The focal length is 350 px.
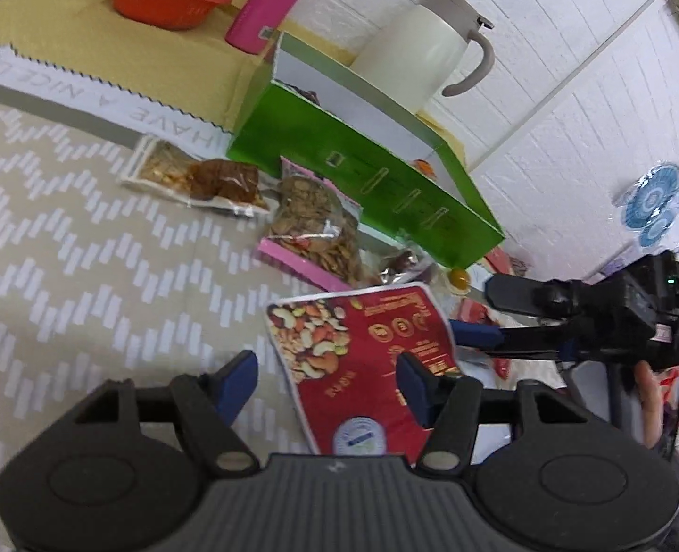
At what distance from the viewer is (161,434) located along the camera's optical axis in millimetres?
115

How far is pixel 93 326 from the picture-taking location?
0.400ft

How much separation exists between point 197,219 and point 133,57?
0.211 m

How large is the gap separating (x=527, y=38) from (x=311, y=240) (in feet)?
2.104

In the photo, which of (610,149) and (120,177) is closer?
(120,177)

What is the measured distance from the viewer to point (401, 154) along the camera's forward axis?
48.6 centimetres

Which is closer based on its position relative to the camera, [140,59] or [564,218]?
[140,59]

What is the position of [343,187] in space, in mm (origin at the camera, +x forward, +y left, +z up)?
(277, -3, 71)

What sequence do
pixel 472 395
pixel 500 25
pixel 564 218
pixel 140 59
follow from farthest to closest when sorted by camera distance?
pixel 564 218
pixel 500 25
pixel 140 59
pixel 472 395

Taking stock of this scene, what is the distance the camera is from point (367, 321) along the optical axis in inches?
8.30

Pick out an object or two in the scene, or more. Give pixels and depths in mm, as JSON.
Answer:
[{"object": "white jug", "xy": [422, 49], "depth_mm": 419}, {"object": "pink flask", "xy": [271, 2], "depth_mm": 364}, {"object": "brown cake packet", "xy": [224, 181], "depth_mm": 193}]

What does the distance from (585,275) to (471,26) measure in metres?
1.161

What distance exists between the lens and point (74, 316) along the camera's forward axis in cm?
11.8

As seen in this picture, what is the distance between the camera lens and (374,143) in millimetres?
247

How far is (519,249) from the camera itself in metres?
0.987

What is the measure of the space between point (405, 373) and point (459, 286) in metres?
0.240

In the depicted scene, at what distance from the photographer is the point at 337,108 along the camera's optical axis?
42.1 cm

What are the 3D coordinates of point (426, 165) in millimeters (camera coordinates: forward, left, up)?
(394, -104, 131)
